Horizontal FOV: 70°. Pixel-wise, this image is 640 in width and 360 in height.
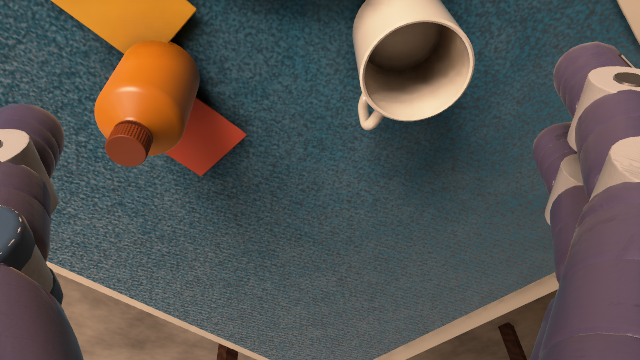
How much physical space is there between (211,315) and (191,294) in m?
0.068

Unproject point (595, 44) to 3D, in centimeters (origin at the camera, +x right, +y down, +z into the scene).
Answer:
(6.9, -3.4, 11.5)

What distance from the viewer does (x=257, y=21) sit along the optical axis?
18.15 inches

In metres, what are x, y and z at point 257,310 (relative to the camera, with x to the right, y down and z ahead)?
(-0.109, 0.227, 0.796)

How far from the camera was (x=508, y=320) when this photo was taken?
91.06 inches

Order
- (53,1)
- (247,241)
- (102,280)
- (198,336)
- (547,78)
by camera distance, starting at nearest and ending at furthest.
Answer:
(53,1) < (547,78) < (247,241) < (102,280) < (198,336)

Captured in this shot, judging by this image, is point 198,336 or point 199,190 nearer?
point 199,190

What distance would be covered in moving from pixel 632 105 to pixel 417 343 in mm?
899

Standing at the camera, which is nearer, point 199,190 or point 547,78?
point 547,78

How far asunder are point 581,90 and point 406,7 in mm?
310

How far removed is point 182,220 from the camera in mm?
643

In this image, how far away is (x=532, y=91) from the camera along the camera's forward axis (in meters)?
0.527

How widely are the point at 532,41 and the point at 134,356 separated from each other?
8.216 ft

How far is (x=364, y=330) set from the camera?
0.852m

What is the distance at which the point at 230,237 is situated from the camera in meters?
0.670

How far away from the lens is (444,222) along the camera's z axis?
667 millimetres

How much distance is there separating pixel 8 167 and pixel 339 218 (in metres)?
0.567

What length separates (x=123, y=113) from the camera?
15.59 inches

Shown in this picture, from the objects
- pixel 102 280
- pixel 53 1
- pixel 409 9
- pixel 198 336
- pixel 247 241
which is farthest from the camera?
pixel 198 336

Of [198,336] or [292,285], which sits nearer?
[292,285]

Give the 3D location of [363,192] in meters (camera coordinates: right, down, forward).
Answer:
(0.059, 0.017, 0.621)

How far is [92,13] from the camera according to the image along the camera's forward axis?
44.0 centimetres

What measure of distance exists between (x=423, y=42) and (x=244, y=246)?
38.9cm
